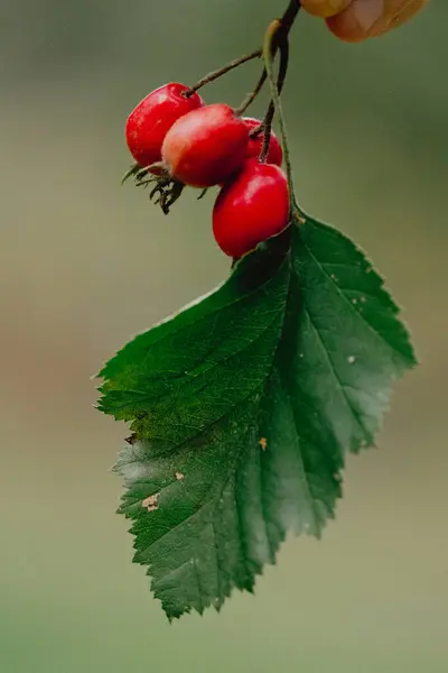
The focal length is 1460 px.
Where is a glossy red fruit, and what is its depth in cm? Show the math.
Pixel: (251, 208)
Endpoints: (225, 252), (274, 165)
Apparent size = √((274 - 225)² + (252 - 165)²) = 100 px
True size ≈ 1.4 cm
Depth = focal length × true size / apparent size = 1460 × 1.4 / 100 = 20.4 cm
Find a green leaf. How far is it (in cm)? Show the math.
Pixel: (251, 411)
Endpoints: (154, 589), (352, 242)
Apparent size = √((352 - 154)² + (589 - 242)²) = 400 px
True size ≈ 5.6 cm
Depth = focal length × true size / apparent size = 1460 × 5.6 / 400 = 20.4 cm
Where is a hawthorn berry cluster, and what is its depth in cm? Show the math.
Pixel: (211, 162)
Endpoints: (139, 103), (285, 227)
Apparent size = √((285 - 139)² + (227 - 103)²) = 192 px
True size ≈ 2.6 cm
Depth = focal length × true size / apparent size = 1460 × 2.6 / 192 = 19.8 cm
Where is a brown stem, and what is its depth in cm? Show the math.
Pixel: (279, 88)
Endpoints: (262, 160), (286, 33)
Apparent size = √((286 - 262)² + (160 - 33)²) = 129 px
True size ≈ 1.8 cm
Depth = focal length × true size / apparent size = 1460 × 1.8 / 129 = 20.4 cm
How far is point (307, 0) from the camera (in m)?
0.203
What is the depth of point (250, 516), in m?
0.208
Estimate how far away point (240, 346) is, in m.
0.207
